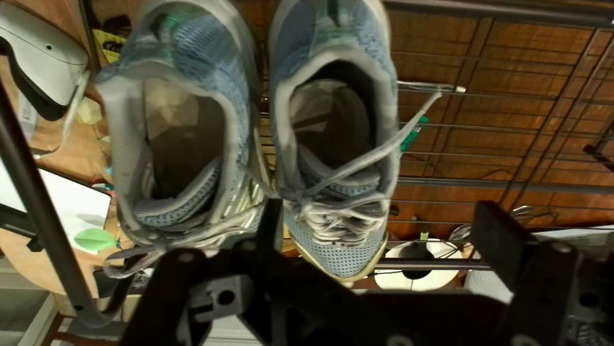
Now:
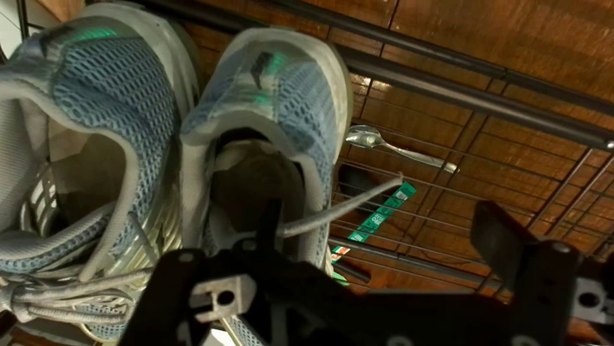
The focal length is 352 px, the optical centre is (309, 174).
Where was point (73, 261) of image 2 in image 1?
[201, 209]
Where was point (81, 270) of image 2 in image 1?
[209, 215]
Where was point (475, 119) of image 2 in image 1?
[474, 37]
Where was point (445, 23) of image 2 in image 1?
out of view
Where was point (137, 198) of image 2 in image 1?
[240, 148]
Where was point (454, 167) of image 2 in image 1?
[463, 90]
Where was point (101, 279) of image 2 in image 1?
[226, 219]
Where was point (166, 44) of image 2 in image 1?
[228, 15]
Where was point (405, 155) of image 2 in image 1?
[414, 88]
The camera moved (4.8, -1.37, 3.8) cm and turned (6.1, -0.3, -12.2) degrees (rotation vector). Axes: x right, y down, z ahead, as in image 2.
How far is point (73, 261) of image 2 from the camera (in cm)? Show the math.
In image 1: (201, 209)
Lens distortion: small
Corrected for the turn = (201, 209) rotated by (-6.1, 0.3, 12.2) degrees = (193, 223)
Shift in x = 193 - 73 = 120 px
Pixels from centre = 193 - 309 = -116 px
Depth = (focal length * move right - pixels from centre * move ahead) / shift = (352 * 4.8 - (-116) * 3.8) / 120 = (1689.6 - (-440.8)) / 120 = 2130.4 / 120 = 17.8 cm
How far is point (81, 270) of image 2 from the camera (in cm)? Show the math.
In image 1: (209, 215)
Lens distortion: small
Corrected for the turn = (209, 215) rotated by (-6.1, 0.3, 12.2) degrees = (199, 231)
Shift in x = 199 - 81 = 118 px
Pixels from centre = 199 - 309 = -110 px
Depth = (focal length * move right - pixels from centre * move ahead) / shift = (352 * 4.8 - (-110) * 3.8) / 118 = (1689.6 - (-418)) / 118 = 2107.6 / 118 = 17.9 cm
